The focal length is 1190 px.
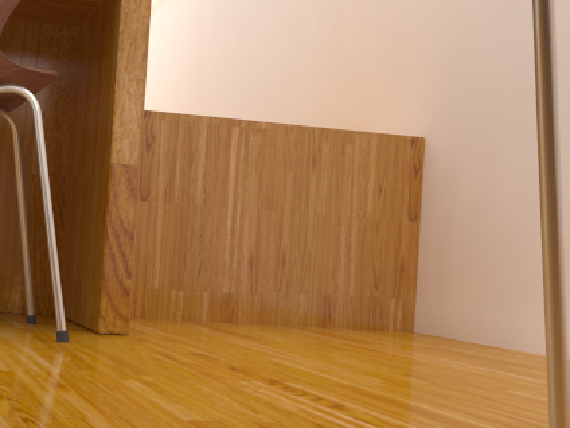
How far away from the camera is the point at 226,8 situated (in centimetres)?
418

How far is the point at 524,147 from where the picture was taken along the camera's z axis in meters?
2.17

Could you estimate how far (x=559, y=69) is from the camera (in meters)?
2.08

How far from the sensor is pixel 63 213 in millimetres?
2279

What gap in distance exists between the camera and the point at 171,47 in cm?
497

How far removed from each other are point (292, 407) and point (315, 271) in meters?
1.40

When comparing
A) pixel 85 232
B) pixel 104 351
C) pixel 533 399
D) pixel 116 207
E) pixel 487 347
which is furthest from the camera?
pixel 487 347

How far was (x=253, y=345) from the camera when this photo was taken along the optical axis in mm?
1841

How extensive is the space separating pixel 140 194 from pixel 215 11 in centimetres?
208

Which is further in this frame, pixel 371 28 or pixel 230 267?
pixel 371 28

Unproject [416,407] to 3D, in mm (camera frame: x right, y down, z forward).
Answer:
(126, 186, 1155)

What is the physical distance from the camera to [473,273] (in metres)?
2.32

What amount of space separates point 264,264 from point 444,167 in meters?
0.42

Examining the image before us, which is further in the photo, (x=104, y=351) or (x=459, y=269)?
(x=459, y=269)

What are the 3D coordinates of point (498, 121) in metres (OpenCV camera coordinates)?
(0.40, -0.17, 2.27)

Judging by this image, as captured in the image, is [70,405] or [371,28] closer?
[70,405]

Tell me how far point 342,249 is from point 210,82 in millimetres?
1938

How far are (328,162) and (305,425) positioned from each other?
1.56 meters

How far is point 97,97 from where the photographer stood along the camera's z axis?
6.60 feet

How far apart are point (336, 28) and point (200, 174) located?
88 cm

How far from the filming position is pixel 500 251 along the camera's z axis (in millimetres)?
2230

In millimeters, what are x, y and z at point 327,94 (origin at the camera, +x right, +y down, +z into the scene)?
(111, -314, 3160)

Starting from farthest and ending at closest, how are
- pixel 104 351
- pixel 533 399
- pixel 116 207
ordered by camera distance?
pixel 116 207, pixel 104 351, pixel 533 399
